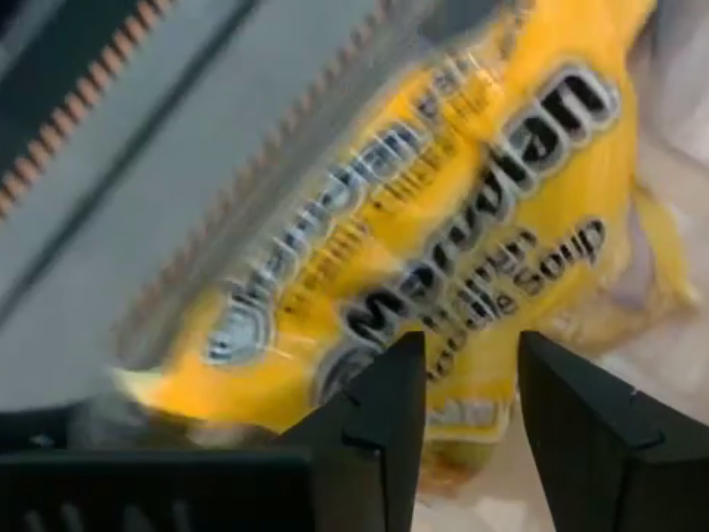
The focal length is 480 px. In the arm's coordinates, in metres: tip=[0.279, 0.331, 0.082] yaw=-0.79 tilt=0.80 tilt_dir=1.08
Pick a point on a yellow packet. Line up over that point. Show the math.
Yellow packet: at (436, 251)
Spot straight below the gripper: (479, 363)
Gap right in the image ≈ -0.004 m
Gap up in the image ≈ 0.021 m
Image right, in the arm's axes = (cos(yaw), sin(yaw)) = (cos(-0.79), sin(-0.79)) = (0.704, -0.710)
Image up, in the arm's axes = (-sin(yaw), cos(yaw)) = (0.710, 0.704)
Move = gap right · image right + gap up · image up = -0.004 · (0.704, -0.710) + 0.021 · (0.710, 0.704) = (0.012, 0.018) m
Target = tip + move = (0.279, 0.331) + (0.012, 0.018) = (0.291, 0.349) m
Distance to move = √(0.012² + 0.018²) = 0.022 m
Lined up before the move (within 0.02 m)? 0.022 ≥ 0.02, so no
